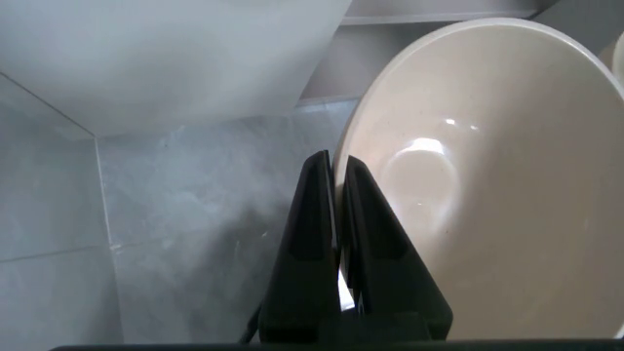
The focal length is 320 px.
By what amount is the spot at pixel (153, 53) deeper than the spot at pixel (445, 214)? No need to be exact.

7in

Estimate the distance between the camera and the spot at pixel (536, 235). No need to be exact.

6in

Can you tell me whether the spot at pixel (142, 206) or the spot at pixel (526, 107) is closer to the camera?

the spot at pixel (526, 107)

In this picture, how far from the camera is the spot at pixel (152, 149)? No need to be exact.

29in

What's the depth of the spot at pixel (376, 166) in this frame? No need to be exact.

6in

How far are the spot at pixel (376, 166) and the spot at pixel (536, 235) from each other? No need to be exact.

4in

